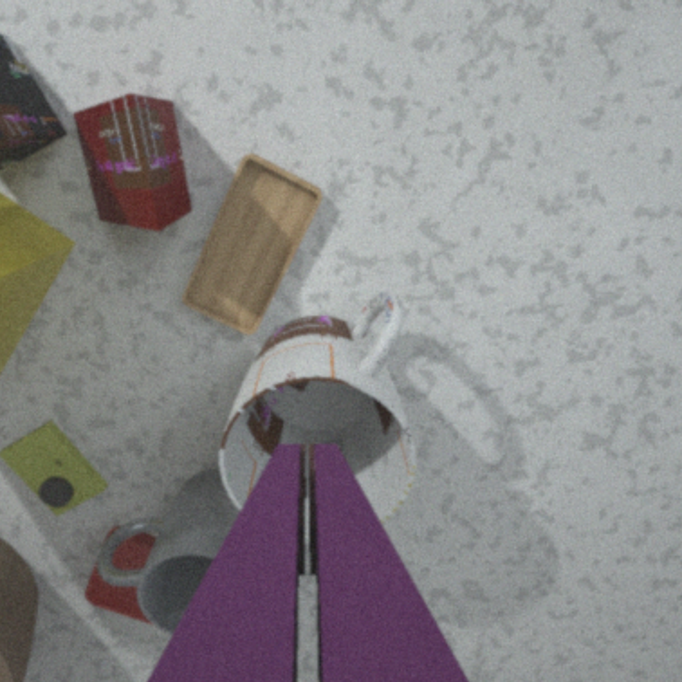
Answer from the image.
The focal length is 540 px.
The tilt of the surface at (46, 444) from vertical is 89°.
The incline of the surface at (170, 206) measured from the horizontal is 90°.
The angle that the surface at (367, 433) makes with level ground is 85°.
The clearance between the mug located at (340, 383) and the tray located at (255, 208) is 0.4 inches.
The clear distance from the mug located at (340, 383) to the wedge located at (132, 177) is 3.4 inches.
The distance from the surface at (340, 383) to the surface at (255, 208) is 5.3 inches.
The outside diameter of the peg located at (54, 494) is 0.9 inches.
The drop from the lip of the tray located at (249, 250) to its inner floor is 0.3 inches.
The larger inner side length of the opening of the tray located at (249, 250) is 3.8 inches.
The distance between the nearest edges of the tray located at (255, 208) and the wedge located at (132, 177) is 0.6 inches.
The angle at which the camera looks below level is 69°.
